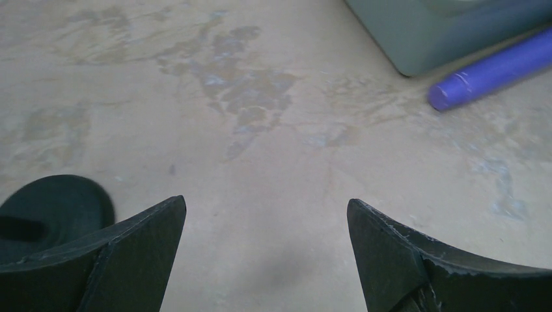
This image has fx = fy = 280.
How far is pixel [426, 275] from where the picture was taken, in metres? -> 0.070 m.
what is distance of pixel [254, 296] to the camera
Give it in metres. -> 0.222 m.
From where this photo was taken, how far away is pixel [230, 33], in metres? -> 0.334 m.
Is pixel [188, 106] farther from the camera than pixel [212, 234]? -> Yep.
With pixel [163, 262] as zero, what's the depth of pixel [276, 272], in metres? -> 0.109 m.
